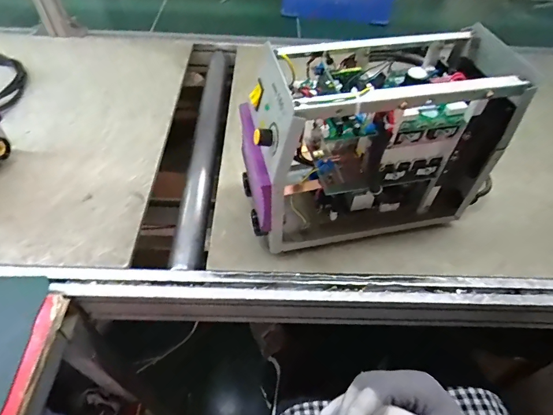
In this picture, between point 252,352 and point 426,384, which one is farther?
point 252,352

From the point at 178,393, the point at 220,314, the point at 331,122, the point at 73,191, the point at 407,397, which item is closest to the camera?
the point at 407,397

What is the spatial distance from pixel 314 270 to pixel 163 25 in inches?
38.22

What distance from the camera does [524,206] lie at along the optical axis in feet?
1.890

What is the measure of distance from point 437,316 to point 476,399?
18.3 cm

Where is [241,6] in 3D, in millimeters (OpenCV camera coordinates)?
(-99, -566, 1044)

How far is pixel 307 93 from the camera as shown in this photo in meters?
0.390

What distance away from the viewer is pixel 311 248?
1.734ft

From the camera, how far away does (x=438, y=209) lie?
575 millimetres

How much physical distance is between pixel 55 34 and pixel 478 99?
906 millimetres

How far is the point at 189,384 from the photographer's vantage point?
3.566 feet

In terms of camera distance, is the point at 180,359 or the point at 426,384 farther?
the point at 180,359

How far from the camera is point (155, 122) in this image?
0.689 meters

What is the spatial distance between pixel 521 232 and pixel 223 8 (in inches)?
37.25

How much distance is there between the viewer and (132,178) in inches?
23.48

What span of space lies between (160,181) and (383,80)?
0.789m

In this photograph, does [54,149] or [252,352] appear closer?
[54,149]

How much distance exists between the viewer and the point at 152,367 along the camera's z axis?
1070 mm

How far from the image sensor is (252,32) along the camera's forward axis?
1069mm

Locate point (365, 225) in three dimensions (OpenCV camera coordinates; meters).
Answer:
(0.128, 0.026, 0.535)

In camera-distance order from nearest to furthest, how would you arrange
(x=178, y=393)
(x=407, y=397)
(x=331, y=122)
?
(x=407, y=397) < (x=331, y=122) < (x=178, y=393)

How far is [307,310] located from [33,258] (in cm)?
38.0

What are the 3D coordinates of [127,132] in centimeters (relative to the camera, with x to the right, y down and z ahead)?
(-27.0, -13.6, 67.1)
